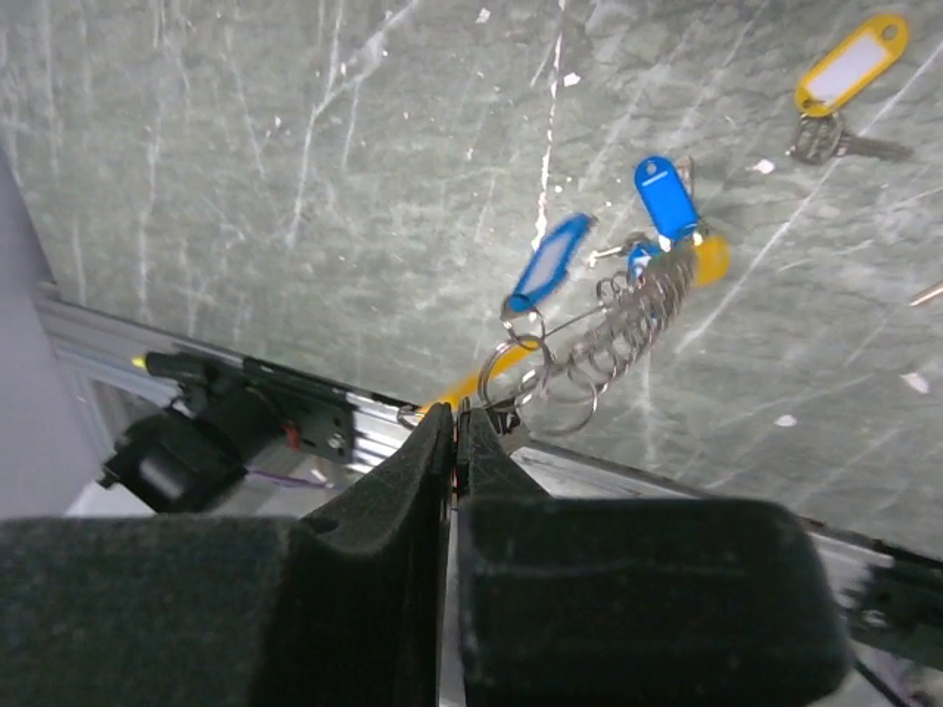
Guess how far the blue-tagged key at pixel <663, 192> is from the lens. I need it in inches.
12.5 inches
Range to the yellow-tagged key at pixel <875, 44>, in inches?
10.1 inches
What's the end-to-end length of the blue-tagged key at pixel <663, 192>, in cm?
4.8 centimetres
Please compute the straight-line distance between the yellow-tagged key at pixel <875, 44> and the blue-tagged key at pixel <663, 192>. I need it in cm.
11.0 centimetres
